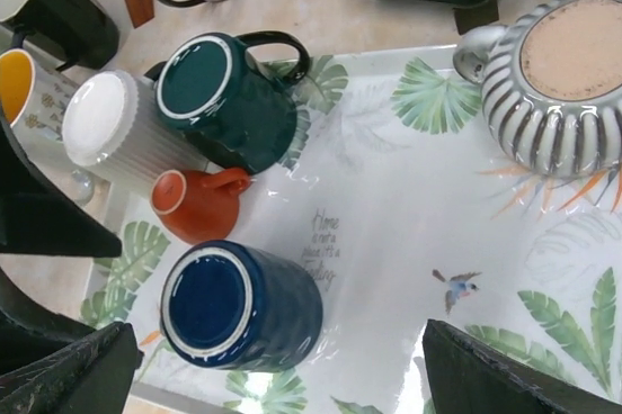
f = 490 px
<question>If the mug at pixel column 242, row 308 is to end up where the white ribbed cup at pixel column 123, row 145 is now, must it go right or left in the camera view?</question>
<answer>left</answer>
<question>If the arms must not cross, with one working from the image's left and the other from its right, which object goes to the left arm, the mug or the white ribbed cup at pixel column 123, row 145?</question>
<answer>the white ribbed cup</answer>
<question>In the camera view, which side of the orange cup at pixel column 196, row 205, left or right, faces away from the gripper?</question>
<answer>left</answer>
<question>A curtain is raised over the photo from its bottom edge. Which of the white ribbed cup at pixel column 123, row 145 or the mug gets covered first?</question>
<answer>the mug</answer>
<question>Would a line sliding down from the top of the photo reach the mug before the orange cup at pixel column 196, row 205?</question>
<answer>no</answer>
